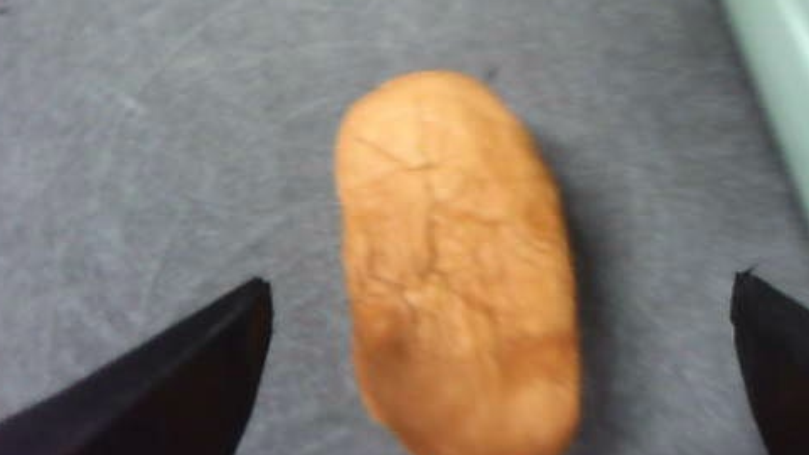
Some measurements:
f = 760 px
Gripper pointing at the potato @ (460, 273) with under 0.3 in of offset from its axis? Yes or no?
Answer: No.
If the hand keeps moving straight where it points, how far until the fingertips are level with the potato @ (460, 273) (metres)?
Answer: 0.03 m.
